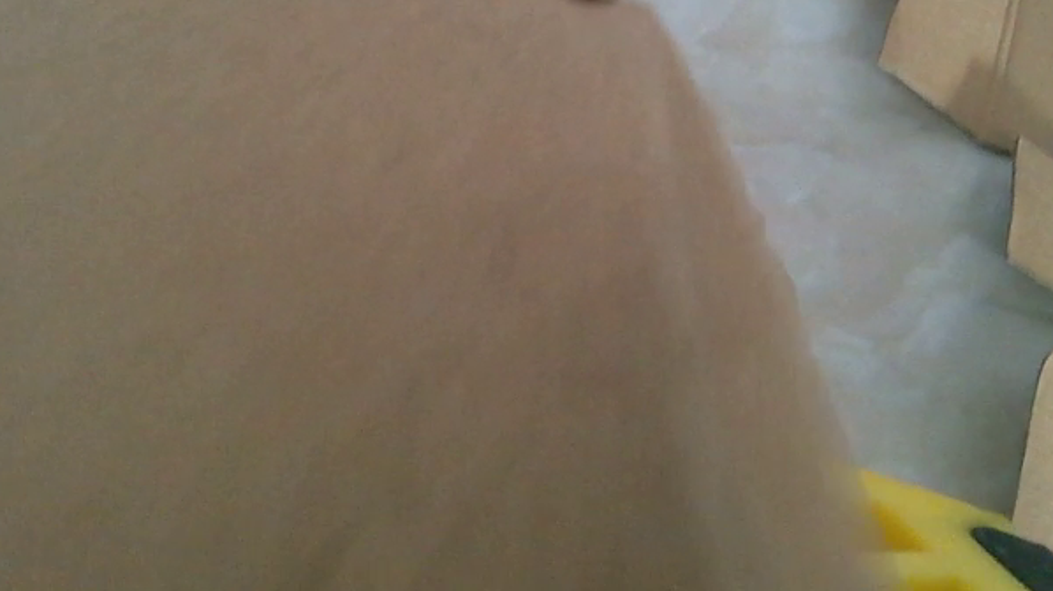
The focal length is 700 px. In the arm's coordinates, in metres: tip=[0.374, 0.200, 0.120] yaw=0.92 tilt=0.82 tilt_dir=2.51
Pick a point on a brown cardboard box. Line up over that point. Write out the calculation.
Brown cardboard box: at (999, 36)
Where the gripper would land: (559, 461)
Gap right in the picture ≈ 0.153 m
Gap up in the picture ≈ 0.136 m
Picture right, in the arm's axes = (cos(yaw), sin(yaw)) = (cos(0.92), sin(0.92)) = (0.606, 0.796)
Picture up, in the arm's axes = (-sin(yaw), cos(yaw)) = (-0.796, 0.606)
Move = gap right × picture right + gap up × picture up = 0.153 × (0.606, 0.796) + 0.136 × (-0.796, 0.606) = (-0.016, 0.204) m
Goal = tip + move = (0.374, 0.200) + (-0.016, 0.204) = (0.358, 0.404) m
Distance to move = √((-0.016)² + 0.204²) = 0.205 m
Lined up already (within 0.02 m)? 0.205 ≥ 0.02, so no
